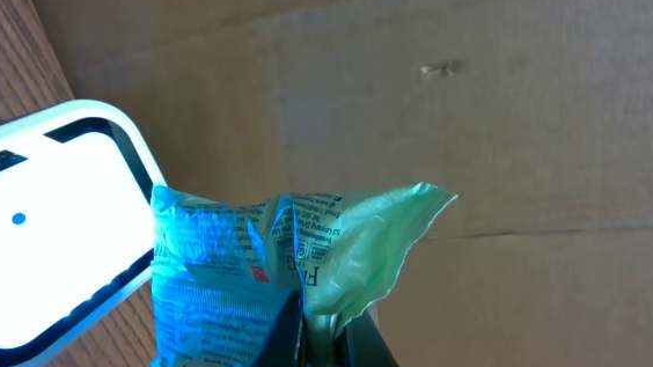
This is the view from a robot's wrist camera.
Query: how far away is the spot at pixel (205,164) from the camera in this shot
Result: approximately 0.243 metres
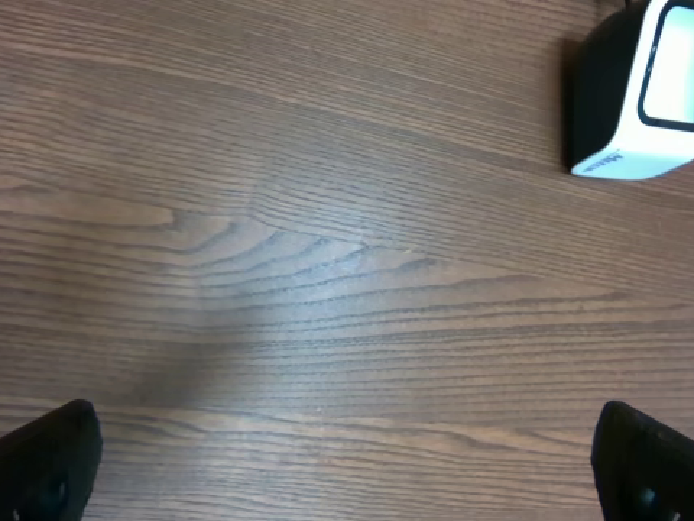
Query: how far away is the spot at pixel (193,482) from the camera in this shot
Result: approximately 0.290 metres
